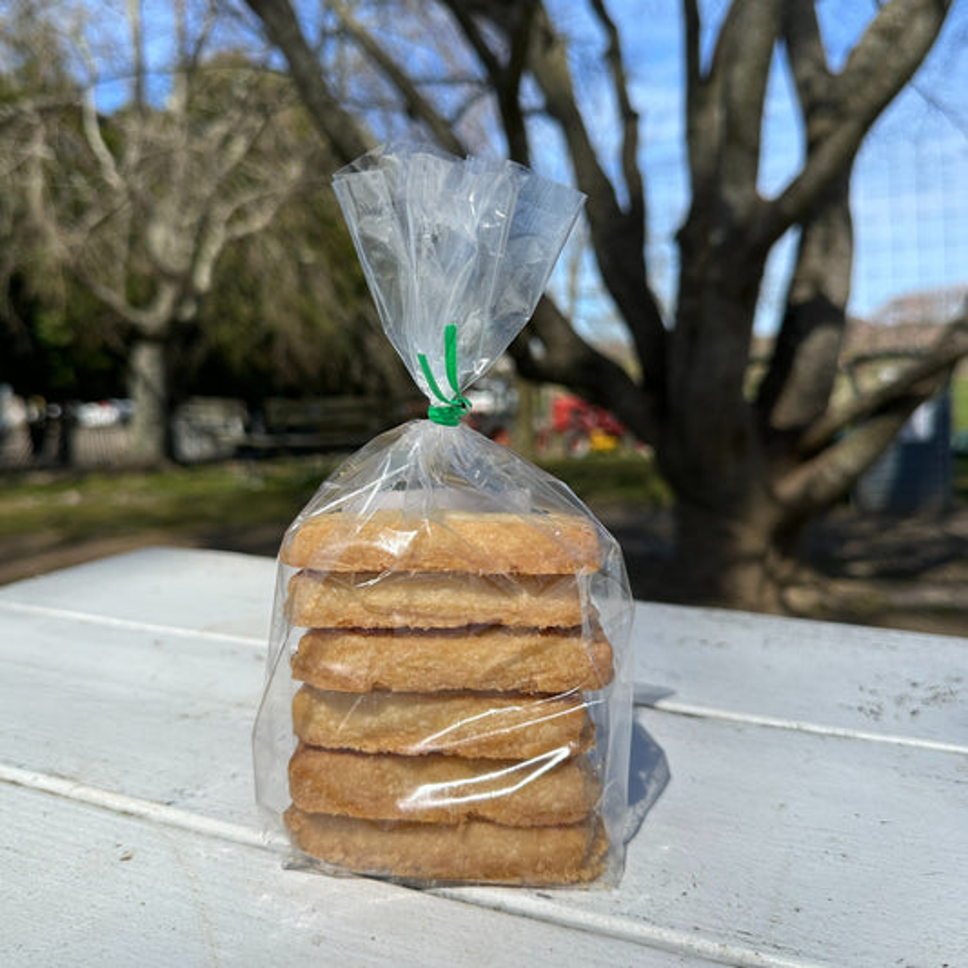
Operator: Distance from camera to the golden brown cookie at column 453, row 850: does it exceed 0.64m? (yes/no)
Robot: no
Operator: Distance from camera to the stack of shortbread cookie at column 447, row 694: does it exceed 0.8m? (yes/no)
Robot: no
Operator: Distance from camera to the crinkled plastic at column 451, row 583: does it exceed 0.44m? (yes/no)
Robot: no
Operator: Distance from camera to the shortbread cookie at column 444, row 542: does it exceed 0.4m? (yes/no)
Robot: no
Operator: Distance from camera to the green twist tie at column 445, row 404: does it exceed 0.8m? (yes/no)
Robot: no
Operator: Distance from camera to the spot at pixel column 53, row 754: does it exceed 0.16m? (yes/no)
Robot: yes
